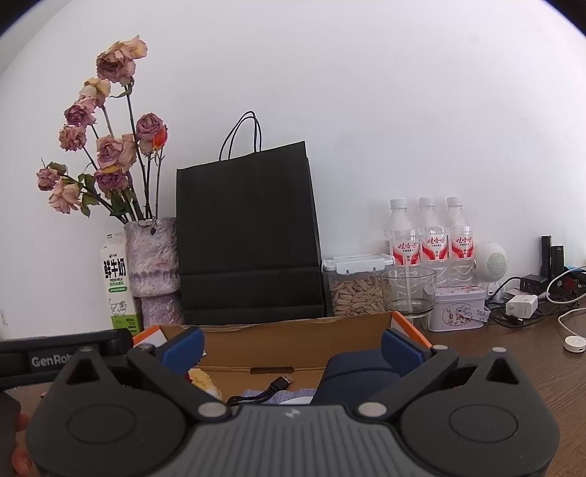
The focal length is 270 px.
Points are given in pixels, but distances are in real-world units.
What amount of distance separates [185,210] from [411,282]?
0.404m

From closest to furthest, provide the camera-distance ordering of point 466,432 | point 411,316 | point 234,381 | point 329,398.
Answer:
point 466,432, point 329,398, point 234,381, point 411,316

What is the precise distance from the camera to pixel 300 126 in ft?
1.689

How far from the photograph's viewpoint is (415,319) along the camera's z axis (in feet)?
1.221

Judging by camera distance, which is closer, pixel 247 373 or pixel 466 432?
pixel 466 432

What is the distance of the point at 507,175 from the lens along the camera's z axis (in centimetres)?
46.1

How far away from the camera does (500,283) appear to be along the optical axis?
1.480 ft

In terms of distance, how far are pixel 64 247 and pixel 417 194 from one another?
0.997 meters

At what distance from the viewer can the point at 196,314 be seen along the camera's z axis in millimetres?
467

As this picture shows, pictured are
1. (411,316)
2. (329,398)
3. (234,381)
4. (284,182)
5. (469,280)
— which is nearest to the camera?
(329,398)

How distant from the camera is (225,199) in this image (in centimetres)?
44.7

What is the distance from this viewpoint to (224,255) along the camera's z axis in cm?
45.3

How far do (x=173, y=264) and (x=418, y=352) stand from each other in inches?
19.08

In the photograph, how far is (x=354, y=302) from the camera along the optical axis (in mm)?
433

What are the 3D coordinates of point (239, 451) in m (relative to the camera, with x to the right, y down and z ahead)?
(-0.010, 0.035, 0.042)

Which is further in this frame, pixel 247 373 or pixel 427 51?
pixel 427 51

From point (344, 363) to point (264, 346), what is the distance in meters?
0.154

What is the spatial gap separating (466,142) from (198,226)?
0.584 metres

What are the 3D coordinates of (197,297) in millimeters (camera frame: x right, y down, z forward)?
(-173, 59, 466)

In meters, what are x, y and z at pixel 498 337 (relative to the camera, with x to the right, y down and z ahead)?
(0.313, 0.111, 0.320)

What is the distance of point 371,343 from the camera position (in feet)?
1.076

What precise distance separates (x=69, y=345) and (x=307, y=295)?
36.1cm
